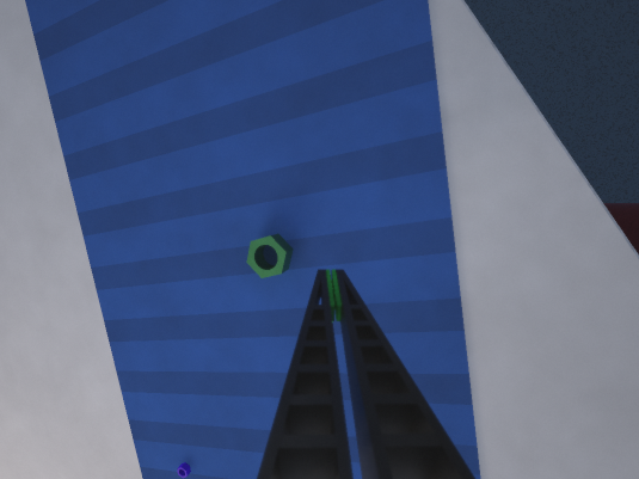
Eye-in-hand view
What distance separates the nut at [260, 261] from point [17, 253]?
10.4 in
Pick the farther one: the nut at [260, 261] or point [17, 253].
point [17, 253]
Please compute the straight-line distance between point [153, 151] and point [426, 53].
7.6 in
